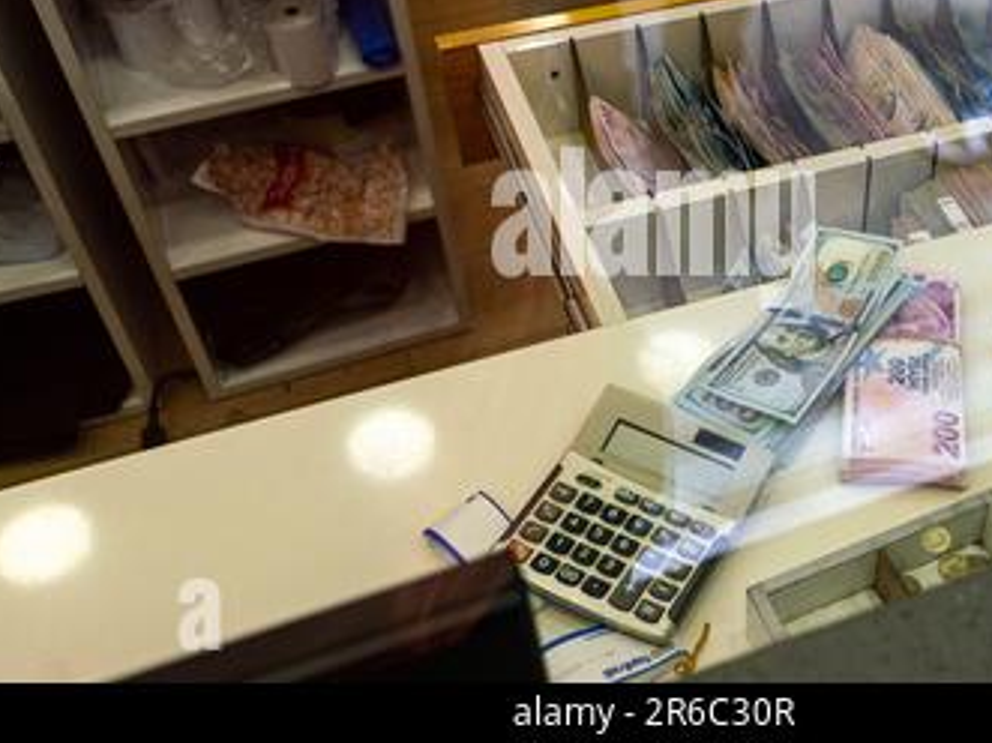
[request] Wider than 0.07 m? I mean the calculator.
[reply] yes
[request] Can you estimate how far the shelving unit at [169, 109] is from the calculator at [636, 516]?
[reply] 0.935 m
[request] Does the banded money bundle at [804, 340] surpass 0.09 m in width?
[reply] no
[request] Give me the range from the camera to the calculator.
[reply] 1.007 m
